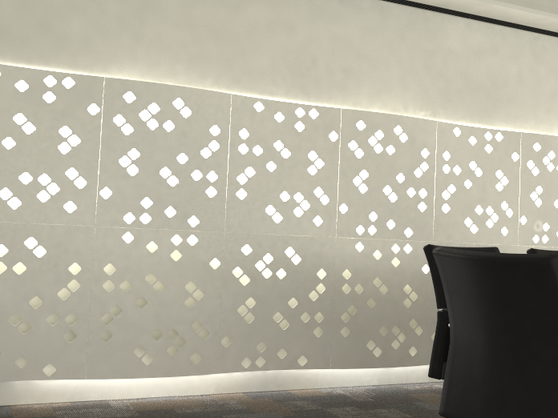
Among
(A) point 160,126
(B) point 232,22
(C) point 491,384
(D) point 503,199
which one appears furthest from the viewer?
(D) point 503,199

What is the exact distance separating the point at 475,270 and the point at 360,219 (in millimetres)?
1911

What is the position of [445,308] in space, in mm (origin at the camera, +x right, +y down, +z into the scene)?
(542, 325, 2336)

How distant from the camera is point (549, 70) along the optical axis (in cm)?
427

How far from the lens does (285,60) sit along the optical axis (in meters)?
3.51

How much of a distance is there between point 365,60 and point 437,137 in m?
0.57

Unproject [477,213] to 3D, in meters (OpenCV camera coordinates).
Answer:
(1.09, 0.02, 3.93)

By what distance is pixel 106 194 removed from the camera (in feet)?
10.3

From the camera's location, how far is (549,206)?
418cm

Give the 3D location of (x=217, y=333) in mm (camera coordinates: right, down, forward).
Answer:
(-283, 573, 3288)

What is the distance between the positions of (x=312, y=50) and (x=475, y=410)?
2.24 metres

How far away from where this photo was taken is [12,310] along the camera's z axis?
291cm

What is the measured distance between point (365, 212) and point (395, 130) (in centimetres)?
49

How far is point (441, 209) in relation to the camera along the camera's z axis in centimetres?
384

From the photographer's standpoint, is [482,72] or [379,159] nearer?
[379,159]

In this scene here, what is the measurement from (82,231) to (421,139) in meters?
1.82

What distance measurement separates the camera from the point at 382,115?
366cm

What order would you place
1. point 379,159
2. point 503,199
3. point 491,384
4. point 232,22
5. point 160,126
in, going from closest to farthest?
1. point 491,384
2. point 160,126
3. point 232,22
4. point 379,159
5. point 503,199

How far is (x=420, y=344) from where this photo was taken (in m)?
3.77

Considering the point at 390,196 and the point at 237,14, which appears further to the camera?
the point at 390,196

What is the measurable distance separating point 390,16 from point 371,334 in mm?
1680

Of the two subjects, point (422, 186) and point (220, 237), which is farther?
point (422, 186)

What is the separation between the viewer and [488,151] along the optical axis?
4.07 m
